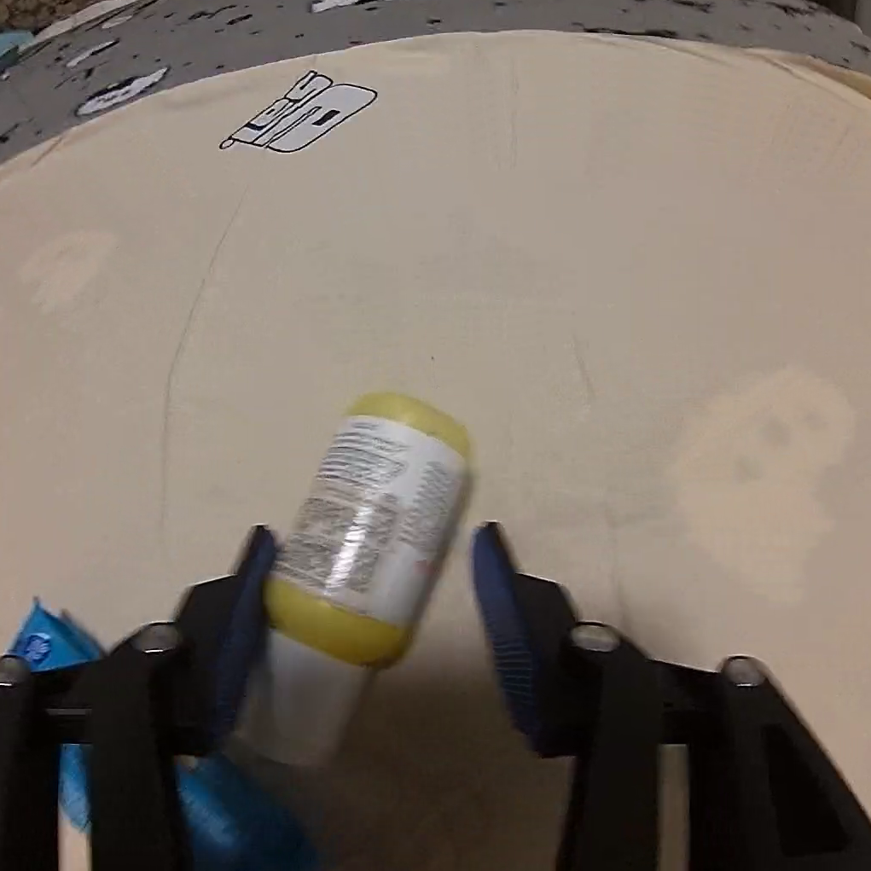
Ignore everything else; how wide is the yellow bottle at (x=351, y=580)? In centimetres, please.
3.0 cm
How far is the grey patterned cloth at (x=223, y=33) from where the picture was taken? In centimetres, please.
38.0 cm
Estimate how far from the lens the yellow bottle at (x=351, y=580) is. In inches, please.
3.7 in
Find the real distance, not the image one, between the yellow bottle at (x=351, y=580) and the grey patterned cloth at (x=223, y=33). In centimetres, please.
49.4 cm
